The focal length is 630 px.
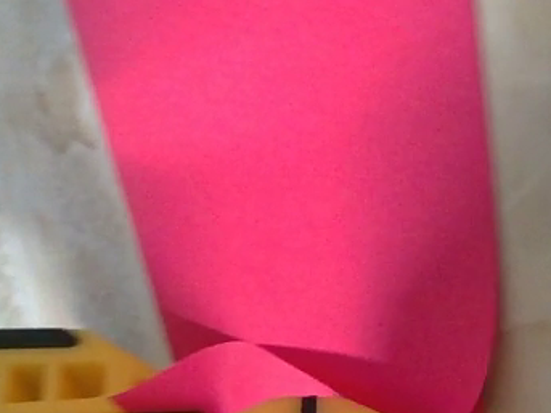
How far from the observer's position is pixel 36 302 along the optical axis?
0.263 m

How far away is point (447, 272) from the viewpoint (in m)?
0.083

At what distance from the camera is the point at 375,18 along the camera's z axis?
0.082 m

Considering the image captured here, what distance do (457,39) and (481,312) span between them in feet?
0.113

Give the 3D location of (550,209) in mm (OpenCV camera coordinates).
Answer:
(31, 0, 70)

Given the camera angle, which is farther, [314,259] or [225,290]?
[225,290]

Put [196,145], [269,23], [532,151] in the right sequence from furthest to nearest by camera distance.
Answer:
[196,145], [269,23], [532,151]

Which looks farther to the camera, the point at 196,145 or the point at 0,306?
the point at 0,306

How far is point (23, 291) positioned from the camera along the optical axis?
276 millimetres

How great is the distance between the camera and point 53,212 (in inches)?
8.47

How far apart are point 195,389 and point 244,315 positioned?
0.025m

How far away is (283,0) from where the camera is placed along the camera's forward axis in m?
0.095

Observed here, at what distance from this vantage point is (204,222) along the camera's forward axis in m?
0.132

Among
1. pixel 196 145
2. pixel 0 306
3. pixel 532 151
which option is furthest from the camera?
pixel 0 306

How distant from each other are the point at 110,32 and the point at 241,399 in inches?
3.39

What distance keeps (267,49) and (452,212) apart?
0.135 feet

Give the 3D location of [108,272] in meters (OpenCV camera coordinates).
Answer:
(-0.049, 0.019, 0.187)

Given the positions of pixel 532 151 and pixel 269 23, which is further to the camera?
pixel 269 23

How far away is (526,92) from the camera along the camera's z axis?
0.225 ft

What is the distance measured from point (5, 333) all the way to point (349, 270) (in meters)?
0.098

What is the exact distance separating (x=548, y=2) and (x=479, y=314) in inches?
1.53

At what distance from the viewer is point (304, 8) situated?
92 mm

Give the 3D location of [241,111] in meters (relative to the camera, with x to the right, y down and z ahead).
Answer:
(-0.006, -0.017, 0.112)
